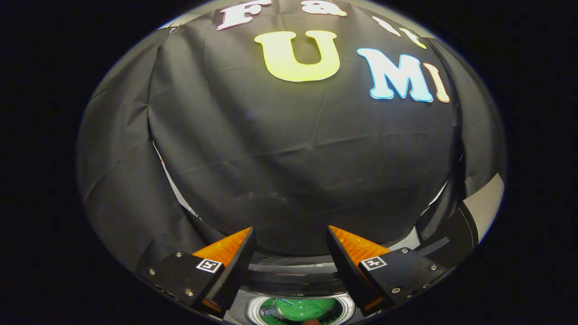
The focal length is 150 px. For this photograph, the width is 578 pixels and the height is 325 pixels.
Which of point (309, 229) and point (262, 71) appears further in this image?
point (309, 229)

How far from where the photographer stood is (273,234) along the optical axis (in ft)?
2.235

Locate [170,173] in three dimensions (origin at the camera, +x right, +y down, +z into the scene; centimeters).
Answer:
(-45.7, 2.0, 41.3)

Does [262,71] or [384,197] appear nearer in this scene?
[262,71]

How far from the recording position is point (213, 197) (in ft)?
1.682

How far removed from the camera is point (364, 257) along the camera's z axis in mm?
79

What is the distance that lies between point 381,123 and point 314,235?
71.6cm

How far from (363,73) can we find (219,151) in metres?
0.658

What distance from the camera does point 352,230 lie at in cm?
74.3

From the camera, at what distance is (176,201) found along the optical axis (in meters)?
0.431

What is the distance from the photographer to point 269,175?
1.833 ft

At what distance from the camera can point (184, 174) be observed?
438 millimetres

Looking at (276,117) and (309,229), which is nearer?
(276,117)

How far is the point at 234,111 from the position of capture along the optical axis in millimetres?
438

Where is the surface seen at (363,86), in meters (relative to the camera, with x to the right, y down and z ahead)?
(0.279, -0.371, 0.453)

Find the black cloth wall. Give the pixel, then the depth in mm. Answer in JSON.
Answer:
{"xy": [289, 158], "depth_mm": 540}

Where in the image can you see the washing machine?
[253,311]

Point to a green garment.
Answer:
(302, 309)

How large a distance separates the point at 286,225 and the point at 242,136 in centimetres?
50.7

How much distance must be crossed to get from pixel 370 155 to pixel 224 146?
0.576m
